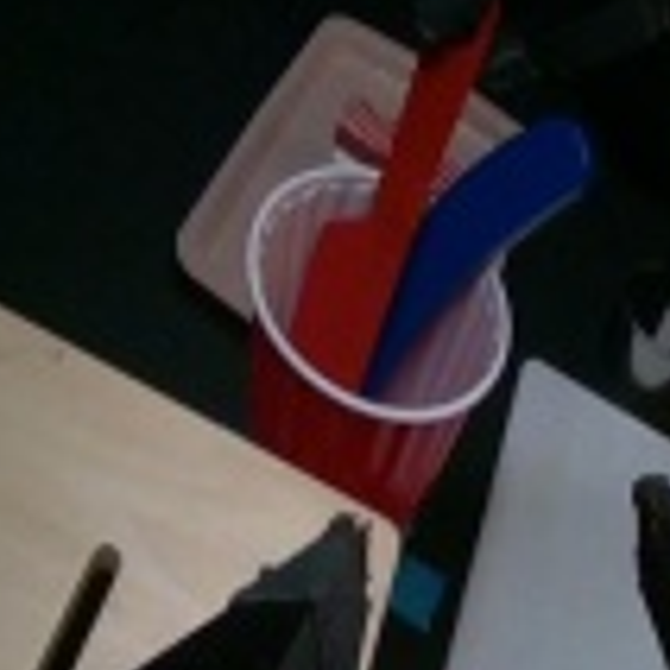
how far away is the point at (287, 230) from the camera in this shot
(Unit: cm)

Roughly 37 cm

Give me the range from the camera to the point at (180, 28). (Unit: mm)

Roughly 550 mm

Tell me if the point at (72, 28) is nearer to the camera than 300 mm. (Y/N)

N

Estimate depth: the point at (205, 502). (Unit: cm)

Roughly 28 cm

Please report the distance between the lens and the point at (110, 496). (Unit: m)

Roughly 0.28 m

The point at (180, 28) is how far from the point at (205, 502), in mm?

Roughly 314 mm

